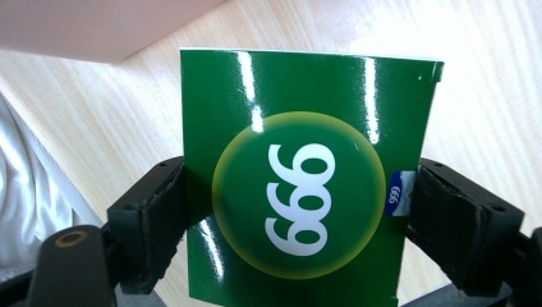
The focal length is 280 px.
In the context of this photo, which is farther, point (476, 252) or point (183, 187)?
point (183, 187)

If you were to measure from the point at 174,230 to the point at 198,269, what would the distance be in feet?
0.071

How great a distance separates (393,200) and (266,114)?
1.80 inches

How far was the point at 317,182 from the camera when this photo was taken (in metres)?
0.082

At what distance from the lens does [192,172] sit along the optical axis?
8.8 centimetres

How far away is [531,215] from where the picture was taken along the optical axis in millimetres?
246

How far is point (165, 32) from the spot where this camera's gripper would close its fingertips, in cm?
15.0

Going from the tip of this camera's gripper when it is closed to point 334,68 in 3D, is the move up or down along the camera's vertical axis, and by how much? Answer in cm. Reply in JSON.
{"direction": "up", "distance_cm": 2.9}

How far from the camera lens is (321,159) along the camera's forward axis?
81mm

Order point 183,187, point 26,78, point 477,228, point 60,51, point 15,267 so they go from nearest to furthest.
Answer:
1. point 477,228
2. point 183,187
3. point 60,51
4. point 26,78
5. point 15,267

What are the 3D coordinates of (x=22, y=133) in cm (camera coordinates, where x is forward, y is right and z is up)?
(26.9, -24.2, 1.9)

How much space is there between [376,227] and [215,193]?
5.1cm

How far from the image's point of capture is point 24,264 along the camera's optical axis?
309mm

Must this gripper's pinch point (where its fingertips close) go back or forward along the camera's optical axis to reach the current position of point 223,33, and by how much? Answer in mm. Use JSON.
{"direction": "forward", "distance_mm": 94}

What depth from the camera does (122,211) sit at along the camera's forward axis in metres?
0.064

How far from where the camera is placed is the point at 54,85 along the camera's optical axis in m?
0.212

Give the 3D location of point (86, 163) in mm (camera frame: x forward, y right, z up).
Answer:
(227, -152, -8)

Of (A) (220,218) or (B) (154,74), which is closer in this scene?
(A) (220,218)

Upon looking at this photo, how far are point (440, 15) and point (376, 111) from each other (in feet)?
0.610

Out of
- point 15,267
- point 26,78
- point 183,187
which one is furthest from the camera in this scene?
point 15,267

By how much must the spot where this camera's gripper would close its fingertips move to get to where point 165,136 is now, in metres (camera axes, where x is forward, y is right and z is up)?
(0.111, -0.093, 0.020)

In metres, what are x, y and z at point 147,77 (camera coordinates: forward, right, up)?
(0.212, -0.094, 0.058)

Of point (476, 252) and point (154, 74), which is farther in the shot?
point (154, 74)

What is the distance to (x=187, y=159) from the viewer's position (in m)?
0.087

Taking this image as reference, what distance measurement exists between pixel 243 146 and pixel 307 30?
157 millimetres

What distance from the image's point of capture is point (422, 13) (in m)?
0.206

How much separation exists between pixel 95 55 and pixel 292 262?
0.554ft
